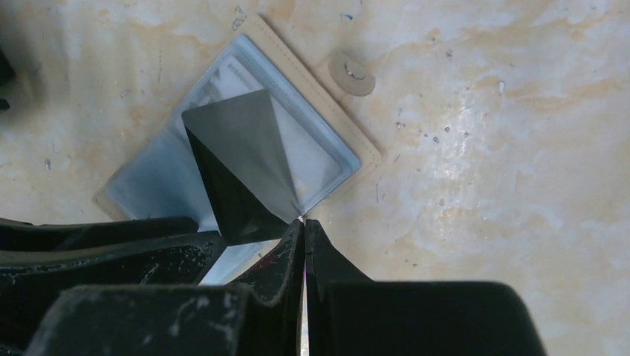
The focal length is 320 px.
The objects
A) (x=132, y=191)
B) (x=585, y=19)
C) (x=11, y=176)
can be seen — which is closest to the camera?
(x=585, y=19)

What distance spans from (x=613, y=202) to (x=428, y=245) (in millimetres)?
95

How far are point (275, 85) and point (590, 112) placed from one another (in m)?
0.16

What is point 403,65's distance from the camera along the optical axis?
0.16m

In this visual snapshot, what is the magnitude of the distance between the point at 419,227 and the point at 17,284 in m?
0.18

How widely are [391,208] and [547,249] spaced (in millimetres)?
88

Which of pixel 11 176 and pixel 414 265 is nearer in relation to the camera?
pixel 414 265

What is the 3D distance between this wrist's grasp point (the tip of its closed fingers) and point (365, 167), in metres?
0.05

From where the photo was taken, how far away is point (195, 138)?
0.19 m

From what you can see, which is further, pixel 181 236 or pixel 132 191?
pixel 132 191

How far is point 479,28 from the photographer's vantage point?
0.15 metres

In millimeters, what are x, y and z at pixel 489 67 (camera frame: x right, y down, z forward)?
(86, -56, 157)

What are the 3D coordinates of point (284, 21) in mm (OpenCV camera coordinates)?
(-16, -84, 168)

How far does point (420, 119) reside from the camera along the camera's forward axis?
0.17 meters

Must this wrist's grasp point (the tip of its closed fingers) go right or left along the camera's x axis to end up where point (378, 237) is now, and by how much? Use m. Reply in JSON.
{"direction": "right", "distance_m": 0.042}

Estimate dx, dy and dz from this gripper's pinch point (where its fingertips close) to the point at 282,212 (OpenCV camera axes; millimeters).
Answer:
(-15, -1, 42)

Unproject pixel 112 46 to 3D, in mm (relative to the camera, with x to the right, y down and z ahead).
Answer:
(-121, -80, 189)

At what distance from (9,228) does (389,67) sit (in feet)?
0.66

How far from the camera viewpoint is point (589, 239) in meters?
0.17

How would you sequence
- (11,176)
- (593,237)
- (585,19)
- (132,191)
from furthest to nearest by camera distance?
(11,176) > (132,191) > (593,237) > (585,19)

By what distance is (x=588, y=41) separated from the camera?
0.15 metres

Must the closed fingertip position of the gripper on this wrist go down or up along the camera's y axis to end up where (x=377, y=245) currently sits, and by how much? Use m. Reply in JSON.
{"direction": "down", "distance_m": 0.019}

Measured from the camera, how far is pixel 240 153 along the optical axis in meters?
0.19

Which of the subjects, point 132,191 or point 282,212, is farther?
point 132,191

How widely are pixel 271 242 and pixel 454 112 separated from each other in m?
0.13

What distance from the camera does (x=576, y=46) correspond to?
148 mm

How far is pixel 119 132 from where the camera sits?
0.673ft
